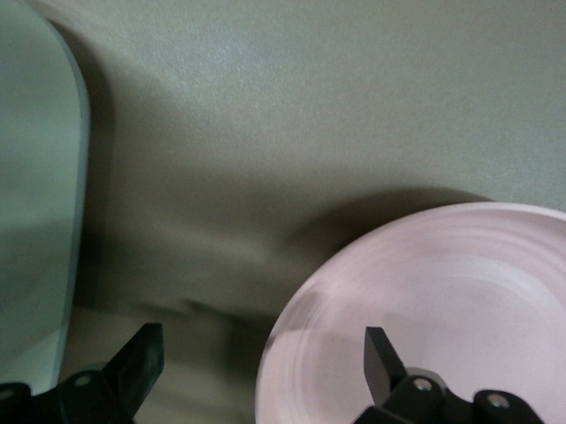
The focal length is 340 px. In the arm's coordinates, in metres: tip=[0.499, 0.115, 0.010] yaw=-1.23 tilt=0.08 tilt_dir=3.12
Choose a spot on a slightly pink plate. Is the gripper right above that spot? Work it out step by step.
Slightly pink plate: pixel (462, 282)
Where the gripper would land: (264, 345)
Gap right in the picture: about 0.099 m
Gap up in the picture: about 0.027 m
Picture right, in the arm's axes = (cos(yaw), sin(yaw)) = (cos(-1.23), sin(-1.23)) = (0.334, -0.942)
Picture up, in the arm's axes = (-sin(yaw), cos(yaw)) = (0.942, 0.334)
Move = gap right * picture right + gap up * picture up = 0.099 * (0.334, -0.942) + 0.027 * (0.942, 0.334) = (0.059, -0.084) m
Goal = tip + move = (0.499, 0.115) + (0.059, -0.084) = (0.558, 0.031) m
Length of the move = sqrt(0.059^2 + (-0.084)^2) = 0.103 m
Lined up (within 0.02 m)? 0.103 >= 0.02, so no
